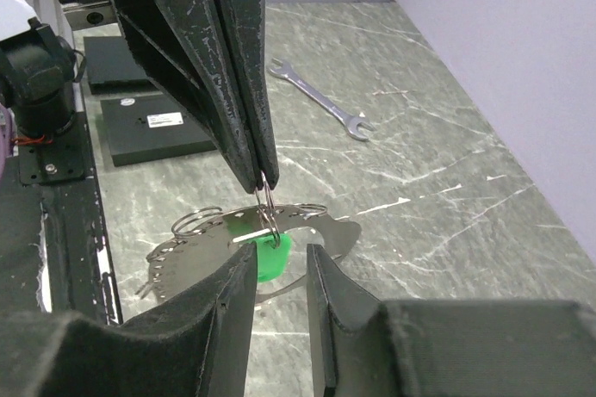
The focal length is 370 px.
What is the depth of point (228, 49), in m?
0.116
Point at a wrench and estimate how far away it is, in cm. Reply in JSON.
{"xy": [283, 72], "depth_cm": 66.4}
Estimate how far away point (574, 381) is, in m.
0.030
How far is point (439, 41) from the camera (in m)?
0.812
